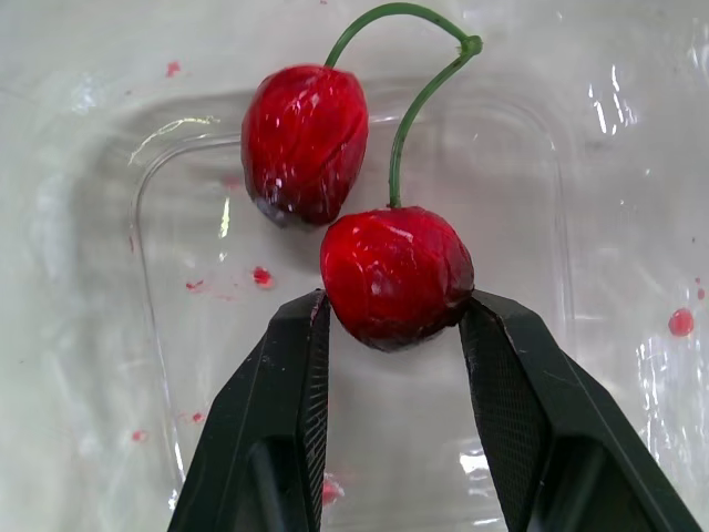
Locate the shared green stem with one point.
(415, 106)

